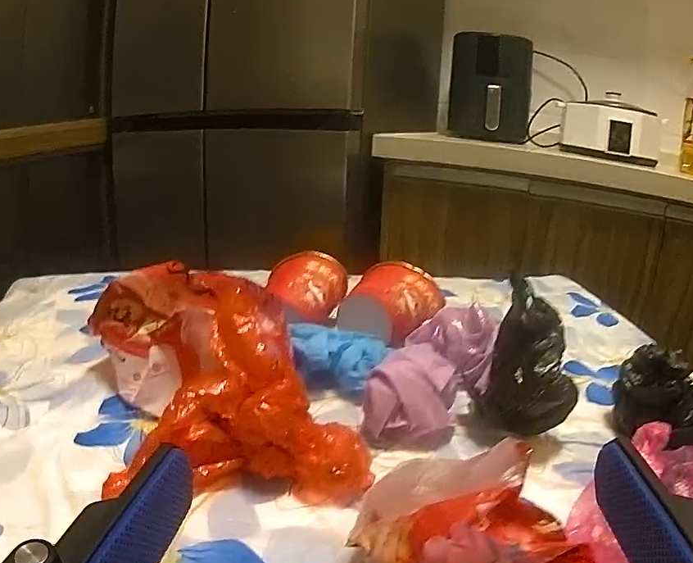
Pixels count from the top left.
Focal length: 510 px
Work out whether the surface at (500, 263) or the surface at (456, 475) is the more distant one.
It would be the surface at (500, 263).
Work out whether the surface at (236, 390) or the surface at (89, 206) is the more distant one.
It would be the surface at (89, 206).
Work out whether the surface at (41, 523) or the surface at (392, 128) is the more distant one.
It would be the surface at (392, 128).
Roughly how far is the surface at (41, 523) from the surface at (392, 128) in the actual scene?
Approximately 111.2 centimeters.
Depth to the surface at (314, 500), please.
Around 24.6 centimeters.
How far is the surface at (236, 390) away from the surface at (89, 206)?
Close to 130.7 centimeters.
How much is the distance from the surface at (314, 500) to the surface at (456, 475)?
Roughly 8.7 centimeters in a straight line.
